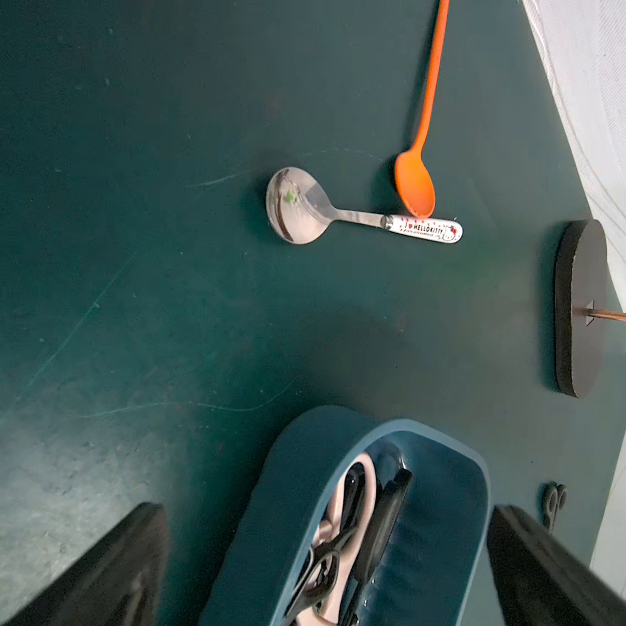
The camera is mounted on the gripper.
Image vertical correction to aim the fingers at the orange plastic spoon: up
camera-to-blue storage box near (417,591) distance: 26 cm
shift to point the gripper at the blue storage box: right: 6 cm / down: 19 cm
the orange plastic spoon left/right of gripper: right
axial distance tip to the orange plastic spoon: 20 cm
